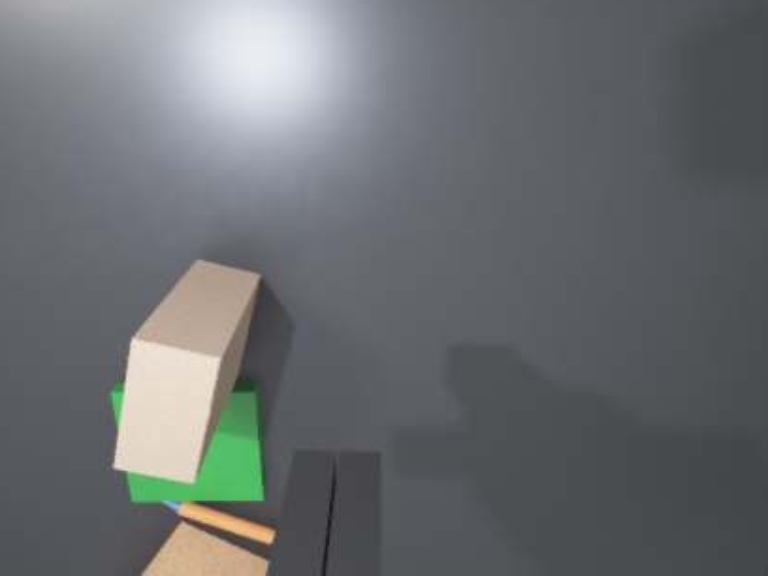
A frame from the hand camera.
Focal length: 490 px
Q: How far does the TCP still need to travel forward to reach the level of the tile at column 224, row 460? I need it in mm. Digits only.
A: 166
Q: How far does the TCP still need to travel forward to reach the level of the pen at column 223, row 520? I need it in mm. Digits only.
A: 167
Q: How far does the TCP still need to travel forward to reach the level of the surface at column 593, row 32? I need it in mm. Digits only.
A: 180
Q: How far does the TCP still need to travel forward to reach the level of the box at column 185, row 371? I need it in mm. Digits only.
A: 78
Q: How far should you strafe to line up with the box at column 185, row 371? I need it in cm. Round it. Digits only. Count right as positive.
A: -8
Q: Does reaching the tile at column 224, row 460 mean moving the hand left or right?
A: left
